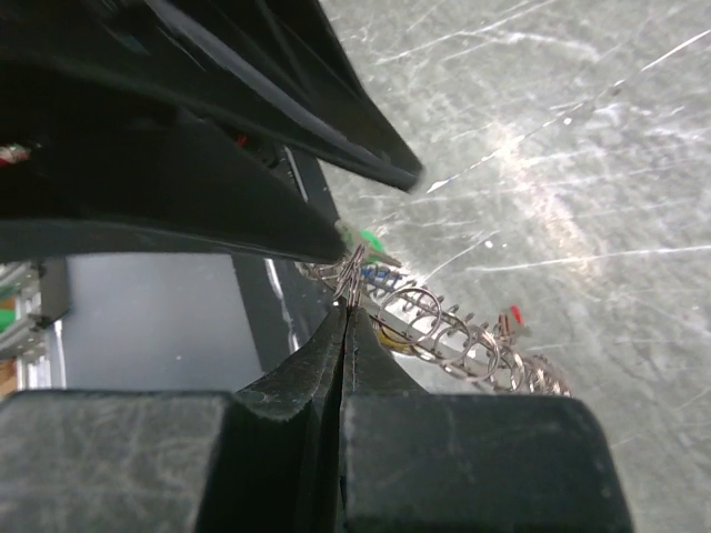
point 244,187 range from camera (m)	0.139
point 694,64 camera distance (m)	0.386
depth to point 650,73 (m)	0.401
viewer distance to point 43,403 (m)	0.034
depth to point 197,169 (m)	0.132
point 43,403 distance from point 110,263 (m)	0.735
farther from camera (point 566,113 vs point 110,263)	point 110,263
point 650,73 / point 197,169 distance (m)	0.441
